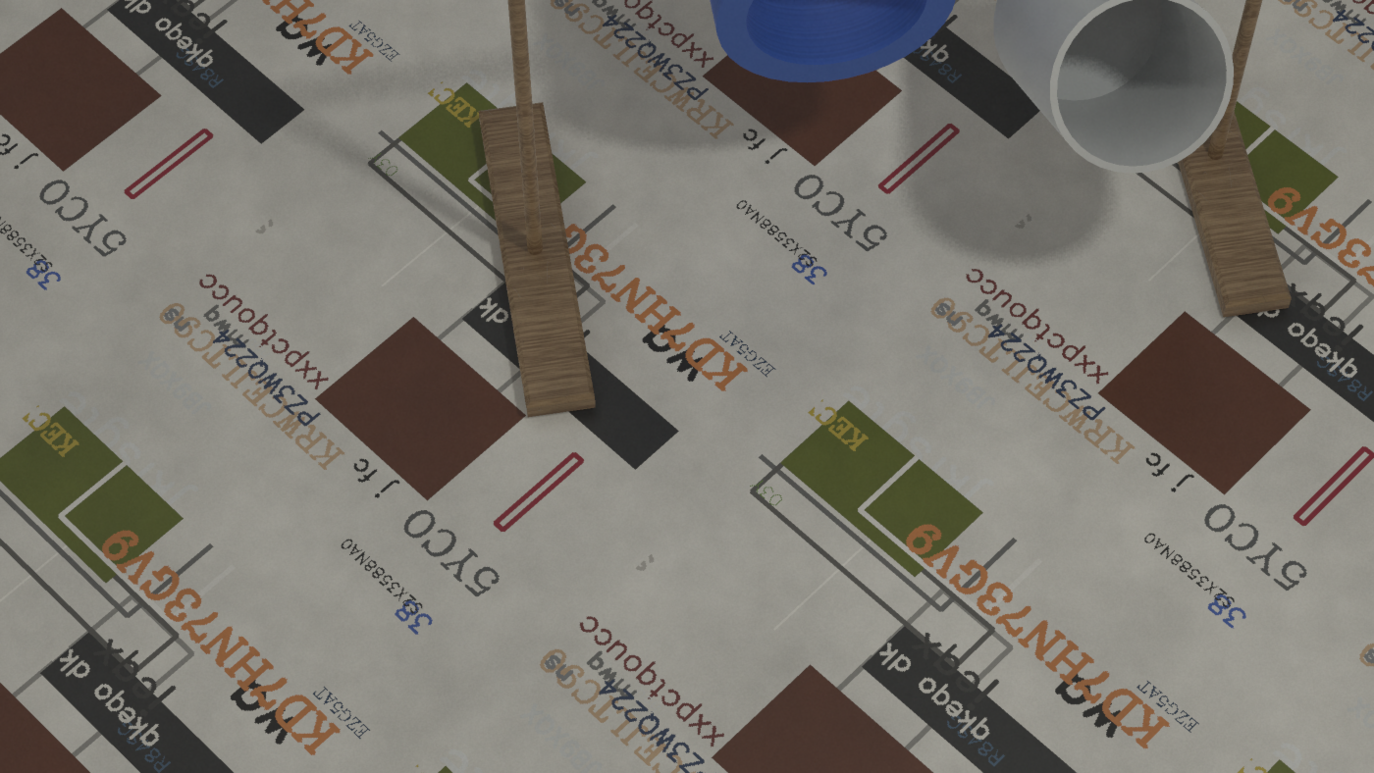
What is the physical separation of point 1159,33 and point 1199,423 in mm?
171

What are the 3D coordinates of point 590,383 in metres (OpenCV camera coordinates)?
(-0.042, -0.002, 1.411)

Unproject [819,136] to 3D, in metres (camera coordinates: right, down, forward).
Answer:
(0.061, -0.116, 1.490)

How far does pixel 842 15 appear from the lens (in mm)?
1371

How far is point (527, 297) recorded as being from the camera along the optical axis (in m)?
1.43

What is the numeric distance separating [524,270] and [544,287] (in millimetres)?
13

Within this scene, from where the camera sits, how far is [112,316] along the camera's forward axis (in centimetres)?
144.1

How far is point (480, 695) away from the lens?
1348 millimetres

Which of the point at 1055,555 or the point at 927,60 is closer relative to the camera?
the point at 1055,555

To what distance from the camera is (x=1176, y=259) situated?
1.46 meters

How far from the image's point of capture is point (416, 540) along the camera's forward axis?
4.544 ft

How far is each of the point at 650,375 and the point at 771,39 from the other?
167 mm

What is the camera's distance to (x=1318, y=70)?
1509mm

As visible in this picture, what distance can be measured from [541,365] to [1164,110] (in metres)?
0.29

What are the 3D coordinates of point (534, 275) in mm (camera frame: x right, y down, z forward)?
(-68, -50, 1438)

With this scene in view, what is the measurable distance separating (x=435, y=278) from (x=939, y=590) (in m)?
0.27

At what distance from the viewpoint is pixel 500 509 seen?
1392 millimetres

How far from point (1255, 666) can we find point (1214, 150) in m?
0.25

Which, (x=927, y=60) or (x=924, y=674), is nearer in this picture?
(x=924, y=674)

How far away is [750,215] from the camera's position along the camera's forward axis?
146.8cm
